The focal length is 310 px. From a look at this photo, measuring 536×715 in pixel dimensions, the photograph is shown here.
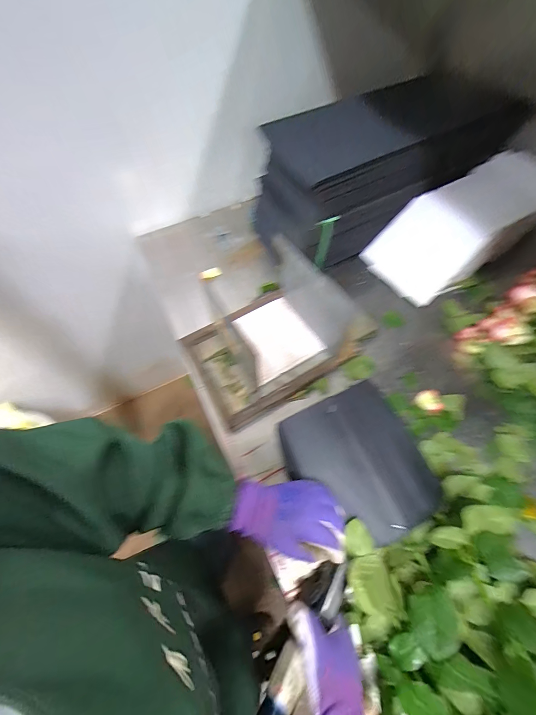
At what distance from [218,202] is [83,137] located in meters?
0.420

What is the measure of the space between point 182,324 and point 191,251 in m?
0.275

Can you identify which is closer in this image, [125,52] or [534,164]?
[125,52]

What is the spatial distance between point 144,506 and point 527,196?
0.940 meters

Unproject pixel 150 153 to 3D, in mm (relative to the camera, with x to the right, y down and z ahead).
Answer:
(-299, -520, 789)

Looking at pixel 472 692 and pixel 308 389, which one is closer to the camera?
pixel 472 692

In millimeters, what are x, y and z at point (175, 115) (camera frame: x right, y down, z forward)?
(-200, -523, 672)

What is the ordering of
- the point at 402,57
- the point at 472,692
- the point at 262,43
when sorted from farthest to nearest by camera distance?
1. the point at 402,57
2. the point at 262,43
3. the point at 472,692

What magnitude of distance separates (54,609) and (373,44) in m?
1.316

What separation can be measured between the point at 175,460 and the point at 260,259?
0.553 m

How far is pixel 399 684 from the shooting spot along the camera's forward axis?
327mm

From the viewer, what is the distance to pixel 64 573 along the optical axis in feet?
0.654

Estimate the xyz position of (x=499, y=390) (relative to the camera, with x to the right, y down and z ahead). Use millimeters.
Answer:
(420, 60, 563)

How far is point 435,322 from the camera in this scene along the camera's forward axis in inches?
25.46

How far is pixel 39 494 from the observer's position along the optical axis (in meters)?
0.234

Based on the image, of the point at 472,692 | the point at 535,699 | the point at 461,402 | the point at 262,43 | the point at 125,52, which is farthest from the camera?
the point at 262,43

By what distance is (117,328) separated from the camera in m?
1.003

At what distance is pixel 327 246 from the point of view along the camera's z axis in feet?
2.177

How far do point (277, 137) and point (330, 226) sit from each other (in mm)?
231

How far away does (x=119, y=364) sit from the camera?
43.39 inches

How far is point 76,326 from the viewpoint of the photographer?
38.11 inches

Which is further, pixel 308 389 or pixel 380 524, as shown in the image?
pixel 308 389

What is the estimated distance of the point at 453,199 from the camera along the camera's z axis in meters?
0.685
